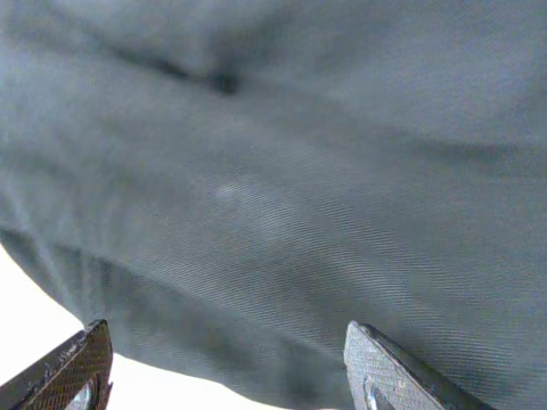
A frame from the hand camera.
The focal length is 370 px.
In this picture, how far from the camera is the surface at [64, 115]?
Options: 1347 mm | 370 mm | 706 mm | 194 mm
194 mm
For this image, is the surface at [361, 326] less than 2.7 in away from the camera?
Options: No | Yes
No
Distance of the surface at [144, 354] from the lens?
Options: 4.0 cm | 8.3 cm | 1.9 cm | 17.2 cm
17.2 cm
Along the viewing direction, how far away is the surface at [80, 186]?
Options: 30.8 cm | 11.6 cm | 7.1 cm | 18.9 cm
18.9 cm
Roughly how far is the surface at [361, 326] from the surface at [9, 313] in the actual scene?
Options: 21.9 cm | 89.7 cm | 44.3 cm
21.9 cm
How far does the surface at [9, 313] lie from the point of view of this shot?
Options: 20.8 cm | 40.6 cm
20.8 cm
